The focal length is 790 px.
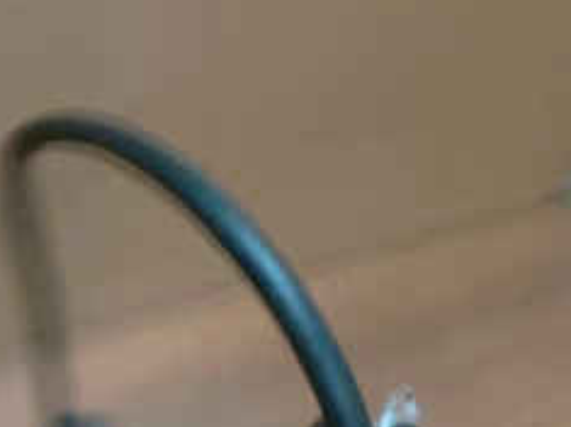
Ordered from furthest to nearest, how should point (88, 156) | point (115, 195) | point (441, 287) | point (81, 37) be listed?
point (441, 287) → point (115, 195) → point (88, 156) → point (81, 37)

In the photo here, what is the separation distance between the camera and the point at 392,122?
0.758 meters

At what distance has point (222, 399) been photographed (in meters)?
0.736

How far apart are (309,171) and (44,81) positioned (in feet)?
0.907

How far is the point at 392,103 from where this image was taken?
740 mm

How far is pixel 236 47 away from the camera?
60.9 centimetres

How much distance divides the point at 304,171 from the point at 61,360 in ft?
0.892

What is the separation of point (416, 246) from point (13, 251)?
18.31 inches

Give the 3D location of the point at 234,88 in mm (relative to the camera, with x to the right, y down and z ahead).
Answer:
(-39, -100, 636)

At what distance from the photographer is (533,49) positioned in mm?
784

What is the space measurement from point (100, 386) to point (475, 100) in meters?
0.452

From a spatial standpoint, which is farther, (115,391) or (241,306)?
(241,306)

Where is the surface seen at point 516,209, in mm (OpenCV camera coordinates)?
(300, -5, 997)

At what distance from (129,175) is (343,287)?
30.1cm

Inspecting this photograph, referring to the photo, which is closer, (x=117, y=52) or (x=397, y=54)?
(x=117, y=52)

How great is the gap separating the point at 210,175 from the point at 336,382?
0.617 meters

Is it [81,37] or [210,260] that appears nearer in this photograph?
[81,37]

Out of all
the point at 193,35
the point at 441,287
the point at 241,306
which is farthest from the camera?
the point at 441,287

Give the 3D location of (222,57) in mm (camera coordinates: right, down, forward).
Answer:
(-47, -120, 608)

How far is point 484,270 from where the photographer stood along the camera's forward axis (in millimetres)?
923

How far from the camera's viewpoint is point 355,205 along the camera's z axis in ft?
2.707

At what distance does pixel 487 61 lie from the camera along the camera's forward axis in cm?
76.3

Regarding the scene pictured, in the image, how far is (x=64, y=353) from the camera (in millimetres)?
726
